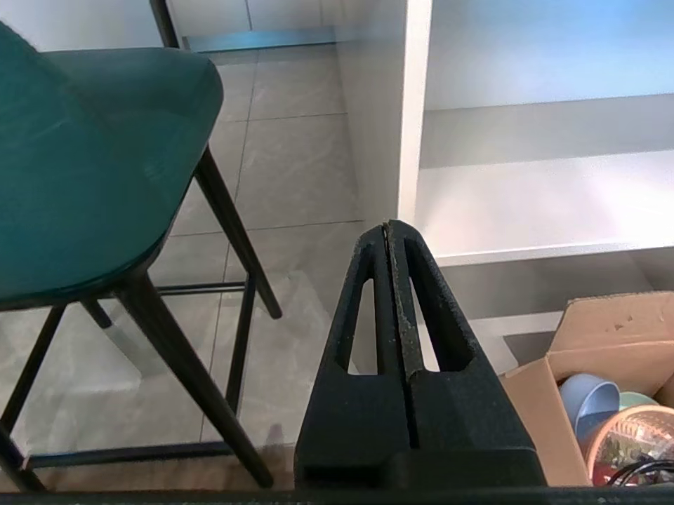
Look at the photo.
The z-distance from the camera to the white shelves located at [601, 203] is 55.4 centimeters.
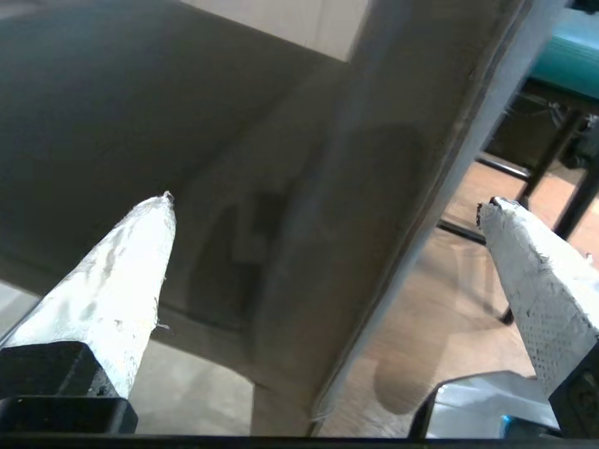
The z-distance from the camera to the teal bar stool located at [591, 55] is 64.1 centimeters.
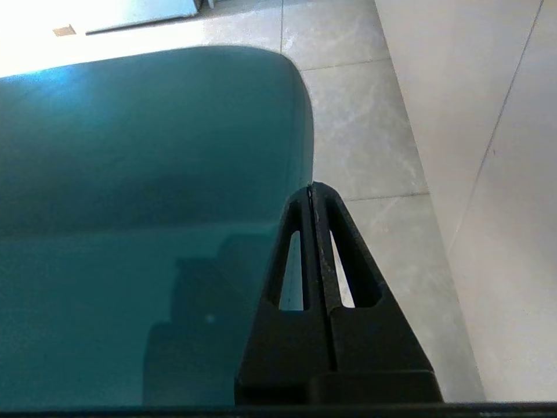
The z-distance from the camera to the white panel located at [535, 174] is 34.9 centimeters.
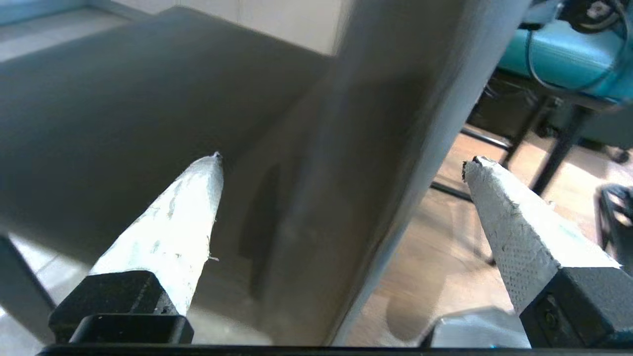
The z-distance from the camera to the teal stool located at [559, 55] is 62.7 centimeters.
